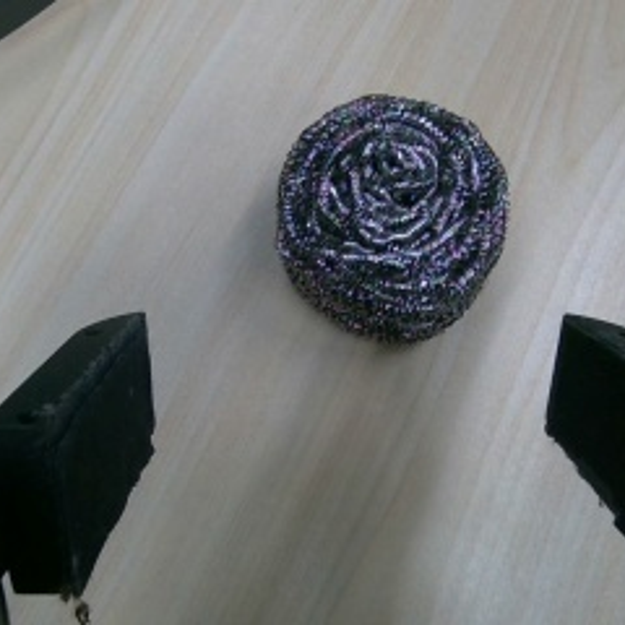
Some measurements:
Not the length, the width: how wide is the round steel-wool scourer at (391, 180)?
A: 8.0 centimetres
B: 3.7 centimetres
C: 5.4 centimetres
C: 5.4 centimetres
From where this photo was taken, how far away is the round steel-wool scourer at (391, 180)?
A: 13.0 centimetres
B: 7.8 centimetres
A: 13.0 centimetres
